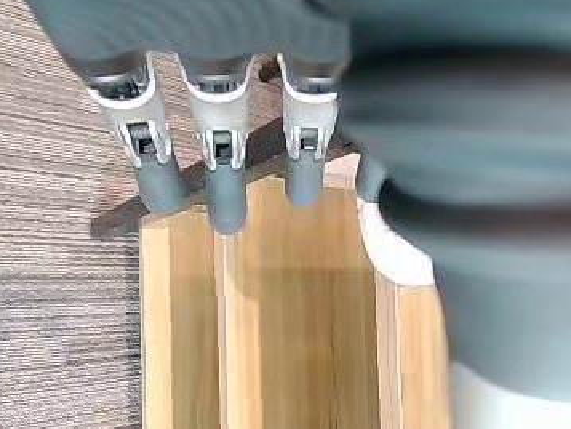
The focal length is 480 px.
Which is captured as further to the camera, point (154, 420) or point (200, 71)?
point (154, 420)

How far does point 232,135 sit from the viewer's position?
151 millimetres

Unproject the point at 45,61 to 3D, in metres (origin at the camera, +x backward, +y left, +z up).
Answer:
(-0.592, 0.288, 0.180)

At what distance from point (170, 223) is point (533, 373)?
1.653ft

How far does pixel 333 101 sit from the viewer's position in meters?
0.15

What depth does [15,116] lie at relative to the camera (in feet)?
1.84

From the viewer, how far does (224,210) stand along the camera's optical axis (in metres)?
0.17

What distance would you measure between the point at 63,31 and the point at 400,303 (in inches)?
7.77

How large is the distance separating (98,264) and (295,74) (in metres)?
0.53

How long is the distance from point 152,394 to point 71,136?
32.9cm

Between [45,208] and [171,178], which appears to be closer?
[171,178]

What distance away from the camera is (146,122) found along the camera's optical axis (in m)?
0.14

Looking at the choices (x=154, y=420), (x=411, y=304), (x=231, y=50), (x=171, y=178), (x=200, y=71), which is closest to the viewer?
(x=231, y=50)

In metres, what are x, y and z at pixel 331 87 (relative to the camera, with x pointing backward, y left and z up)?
(-0.142, -0.013, 0.035)

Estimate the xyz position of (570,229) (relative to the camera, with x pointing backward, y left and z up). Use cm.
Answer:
(-5.5, -3.1, -0.2)

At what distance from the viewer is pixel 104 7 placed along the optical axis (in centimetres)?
8.1

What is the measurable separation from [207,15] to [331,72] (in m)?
0.06

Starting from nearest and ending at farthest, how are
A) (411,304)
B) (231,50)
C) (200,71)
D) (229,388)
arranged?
1. (231,50)
2. (200,71)
3. (411,304)
4. (229,388)

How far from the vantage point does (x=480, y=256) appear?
6.1 centimetres

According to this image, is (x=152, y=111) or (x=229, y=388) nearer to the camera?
(x=152, y=111)

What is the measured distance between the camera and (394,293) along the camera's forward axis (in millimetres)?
245

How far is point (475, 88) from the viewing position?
0.180 feet
